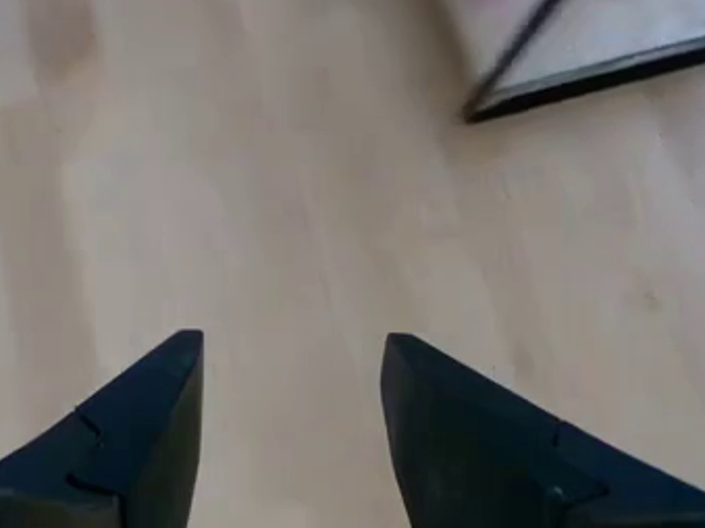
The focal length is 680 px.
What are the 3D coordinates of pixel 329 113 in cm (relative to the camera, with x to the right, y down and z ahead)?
(-1.6, -9.7, 43.7)

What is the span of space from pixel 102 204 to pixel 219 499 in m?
0.191

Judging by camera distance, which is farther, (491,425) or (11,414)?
(11,414)

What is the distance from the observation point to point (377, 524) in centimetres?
38.7

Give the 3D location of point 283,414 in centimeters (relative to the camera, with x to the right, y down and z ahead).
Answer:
(-4.1, 8.7, 39.2)

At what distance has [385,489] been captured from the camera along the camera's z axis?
1.284ft

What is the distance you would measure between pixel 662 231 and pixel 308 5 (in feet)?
0.872

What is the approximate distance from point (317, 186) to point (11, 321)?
0.206 metres

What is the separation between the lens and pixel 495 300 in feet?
1.393

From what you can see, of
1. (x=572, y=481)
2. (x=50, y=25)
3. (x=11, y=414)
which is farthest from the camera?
(x=50, y=25)

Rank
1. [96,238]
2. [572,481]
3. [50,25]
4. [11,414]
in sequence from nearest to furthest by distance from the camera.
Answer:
[572,481] < [11,414] < [96,238] < [50,25]

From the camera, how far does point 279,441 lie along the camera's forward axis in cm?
38.8

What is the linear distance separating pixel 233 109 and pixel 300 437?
0.209 meters

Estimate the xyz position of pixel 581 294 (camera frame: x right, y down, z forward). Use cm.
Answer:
(13.4, 1.8, 43.3)

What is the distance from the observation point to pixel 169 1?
0.439m

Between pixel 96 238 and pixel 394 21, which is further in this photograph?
pixel 394 21

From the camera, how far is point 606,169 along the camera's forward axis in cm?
45.3

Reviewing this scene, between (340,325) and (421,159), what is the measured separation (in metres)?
0.118

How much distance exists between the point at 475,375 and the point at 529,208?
36.5 centimetres

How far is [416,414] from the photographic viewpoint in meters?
0.093

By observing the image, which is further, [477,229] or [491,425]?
[477,229]

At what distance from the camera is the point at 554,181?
0.447m

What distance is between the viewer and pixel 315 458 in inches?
15.32
